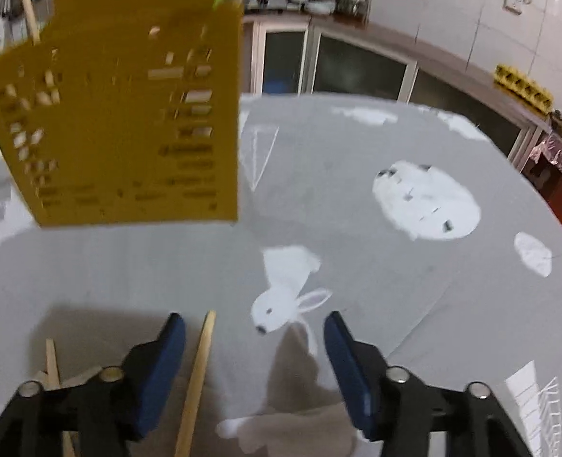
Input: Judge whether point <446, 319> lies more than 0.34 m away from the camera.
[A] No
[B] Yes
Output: A
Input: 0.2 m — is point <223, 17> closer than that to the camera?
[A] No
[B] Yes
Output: B
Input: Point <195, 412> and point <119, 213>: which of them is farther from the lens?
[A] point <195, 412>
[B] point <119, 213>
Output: B
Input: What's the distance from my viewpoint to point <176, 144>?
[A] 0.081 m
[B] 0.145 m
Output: B
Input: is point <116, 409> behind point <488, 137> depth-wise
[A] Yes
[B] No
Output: B
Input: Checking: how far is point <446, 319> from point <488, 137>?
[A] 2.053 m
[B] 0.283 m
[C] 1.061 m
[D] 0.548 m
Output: C
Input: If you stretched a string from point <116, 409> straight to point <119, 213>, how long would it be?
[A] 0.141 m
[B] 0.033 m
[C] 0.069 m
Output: A
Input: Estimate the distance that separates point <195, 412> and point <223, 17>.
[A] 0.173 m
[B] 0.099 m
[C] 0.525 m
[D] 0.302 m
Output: A
